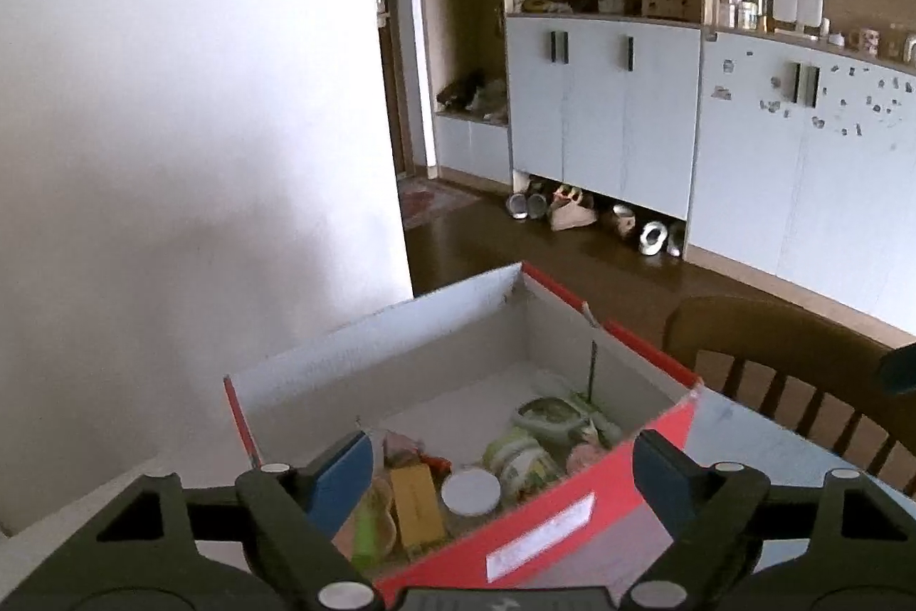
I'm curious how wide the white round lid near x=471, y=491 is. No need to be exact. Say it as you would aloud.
Thirty-eight millimetres
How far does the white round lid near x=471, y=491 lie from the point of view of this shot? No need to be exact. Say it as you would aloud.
Three hundred twenty-one millimetres
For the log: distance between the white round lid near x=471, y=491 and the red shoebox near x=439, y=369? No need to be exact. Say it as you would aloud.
One hundred seventy-three millimetres
